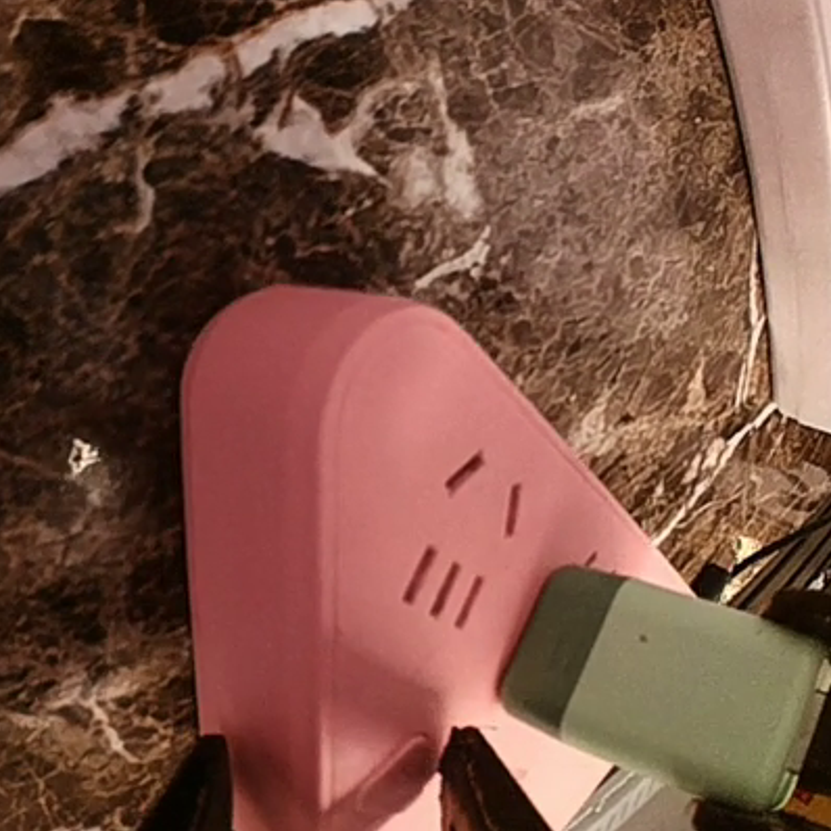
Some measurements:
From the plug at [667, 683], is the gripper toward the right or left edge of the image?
Left.
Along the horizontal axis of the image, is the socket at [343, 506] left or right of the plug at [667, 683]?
Left.
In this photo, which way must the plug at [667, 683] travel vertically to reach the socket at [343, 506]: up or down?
Up.
